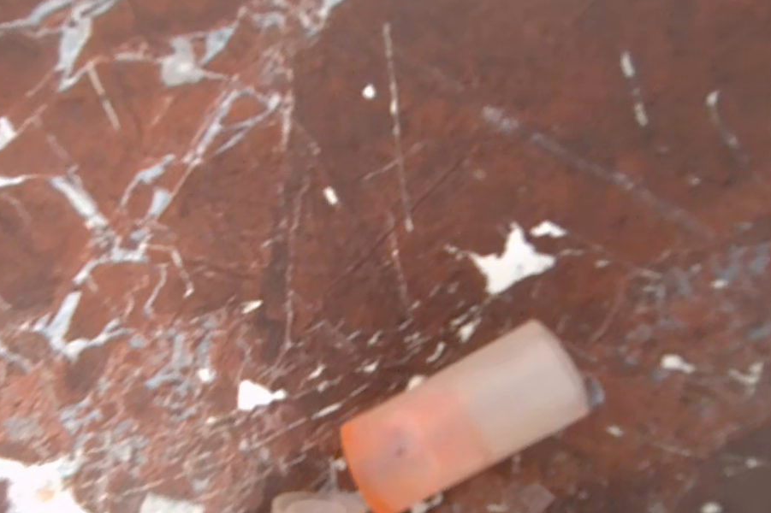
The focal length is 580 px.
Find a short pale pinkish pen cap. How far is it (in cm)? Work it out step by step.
Location: (506, 396)
Endpoints: (355, 480), (571, 361)
Size in the image = √((571 − 355)² + (480 − 361)²) = 247 px
Real size ≈ 3.9 cm
Depth = focal length × real size / size in the image = 580 × 3.9 / 247 = 9.2 cm
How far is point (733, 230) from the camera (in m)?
0.093
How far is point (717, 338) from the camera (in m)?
0.093
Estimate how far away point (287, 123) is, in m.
0.106
